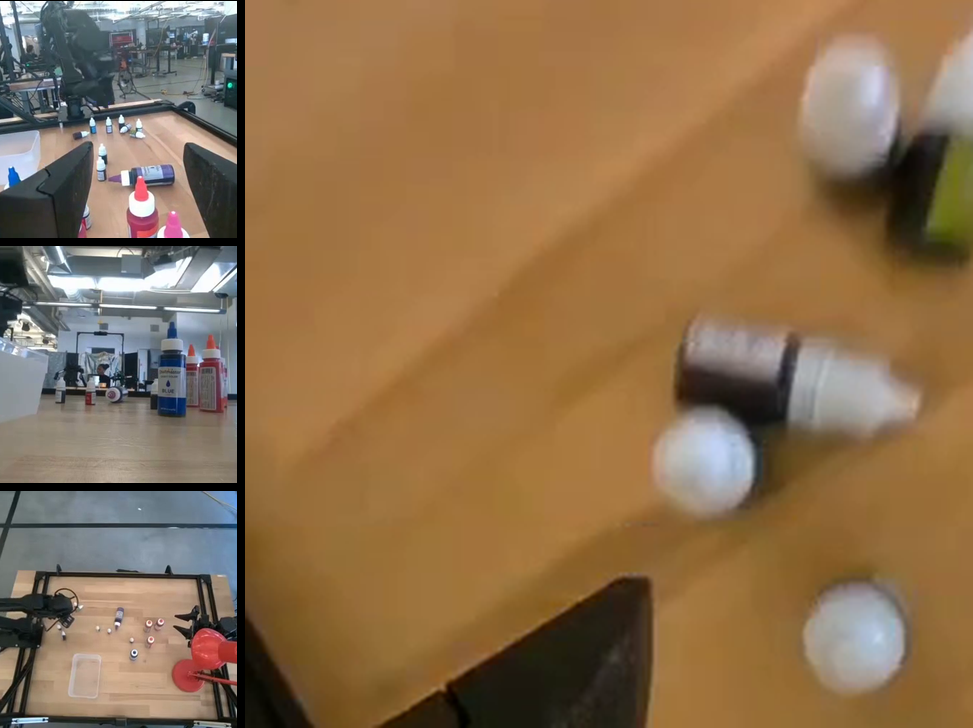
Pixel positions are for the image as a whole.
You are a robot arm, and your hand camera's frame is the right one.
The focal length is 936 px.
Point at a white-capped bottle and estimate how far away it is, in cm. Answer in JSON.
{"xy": [859, 637], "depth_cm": 17.8}
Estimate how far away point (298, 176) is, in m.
0.217
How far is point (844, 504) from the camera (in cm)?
19.5
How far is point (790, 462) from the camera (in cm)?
19.7
